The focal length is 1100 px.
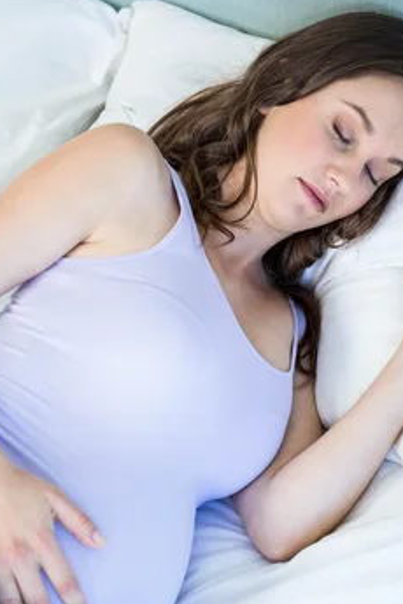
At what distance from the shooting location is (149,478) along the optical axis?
1.15 metres

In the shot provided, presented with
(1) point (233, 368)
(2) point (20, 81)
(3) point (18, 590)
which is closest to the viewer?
(3) point (18, 590)

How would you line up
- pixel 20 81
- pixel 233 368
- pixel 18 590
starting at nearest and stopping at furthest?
pixel 18 590 → pixel 233 368 → pixel 20 81

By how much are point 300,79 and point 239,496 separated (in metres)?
0.51

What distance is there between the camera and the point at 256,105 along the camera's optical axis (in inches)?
53.5

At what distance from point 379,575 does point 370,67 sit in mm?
588

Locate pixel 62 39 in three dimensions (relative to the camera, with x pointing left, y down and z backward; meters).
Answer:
(0.21, -0.39, -1.68)

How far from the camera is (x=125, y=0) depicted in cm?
177

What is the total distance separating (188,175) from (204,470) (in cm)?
39

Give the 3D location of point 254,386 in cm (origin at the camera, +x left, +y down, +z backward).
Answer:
(-6, 10, -125)

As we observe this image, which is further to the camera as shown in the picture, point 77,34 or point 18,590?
point 77,34

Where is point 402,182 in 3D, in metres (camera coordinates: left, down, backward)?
(-0.26, -0.15, -1.41)

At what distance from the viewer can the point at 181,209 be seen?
1258mm

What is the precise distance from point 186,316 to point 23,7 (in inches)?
28.3

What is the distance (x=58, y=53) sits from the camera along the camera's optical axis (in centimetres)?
166

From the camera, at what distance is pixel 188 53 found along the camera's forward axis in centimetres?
158

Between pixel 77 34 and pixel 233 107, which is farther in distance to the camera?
pixel 77 34

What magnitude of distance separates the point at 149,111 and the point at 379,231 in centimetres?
38

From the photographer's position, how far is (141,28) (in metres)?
1.66

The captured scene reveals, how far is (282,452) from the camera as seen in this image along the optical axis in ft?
4.34

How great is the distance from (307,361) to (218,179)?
26 centimetres

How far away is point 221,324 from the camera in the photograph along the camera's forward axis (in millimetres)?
1237
